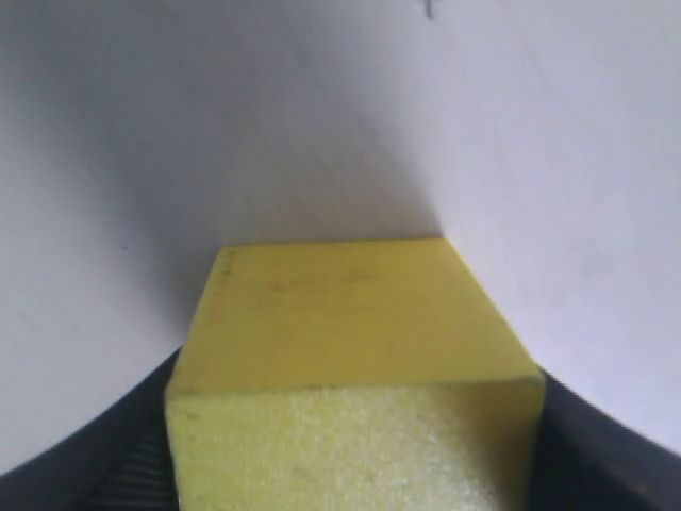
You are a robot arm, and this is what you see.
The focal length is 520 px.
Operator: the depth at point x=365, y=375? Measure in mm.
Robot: 80mm
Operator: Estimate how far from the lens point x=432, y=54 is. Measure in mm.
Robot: 122mm
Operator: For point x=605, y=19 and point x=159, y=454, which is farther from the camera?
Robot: Point x=605, y=19
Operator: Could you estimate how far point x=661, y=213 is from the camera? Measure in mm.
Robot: 145mm
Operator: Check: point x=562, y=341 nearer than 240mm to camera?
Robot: Yes
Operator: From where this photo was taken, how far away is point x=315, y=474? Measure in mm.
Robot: 68mm
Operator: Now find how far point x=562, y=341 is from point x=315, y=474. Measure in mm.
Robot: 116mm
